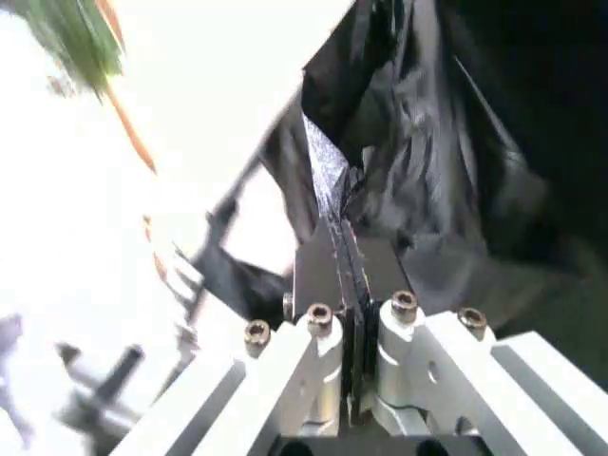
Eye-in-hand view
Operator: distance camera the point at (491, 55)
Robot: 22.2 cm or so.
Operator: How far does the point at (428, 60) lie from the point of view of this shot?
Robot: Approximately 26.0 cm.
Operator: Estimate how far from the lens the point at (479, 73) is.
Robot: About 23.2 cm from the camera.
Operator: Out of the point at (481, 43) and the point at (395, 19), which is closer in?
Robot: The point at (481, 43), it seems.
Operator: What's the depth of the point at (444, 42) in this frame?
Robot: It's 24.9 cm away.
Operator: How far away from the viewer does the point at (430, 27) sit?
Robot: I'd say 25.7 cm.
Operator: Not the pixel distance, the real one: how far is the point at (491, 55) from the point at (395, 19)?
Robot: Around 9.5 cm, point to point.
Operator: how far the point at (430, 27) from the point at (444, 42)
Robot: They're about 1.7 cm apart.
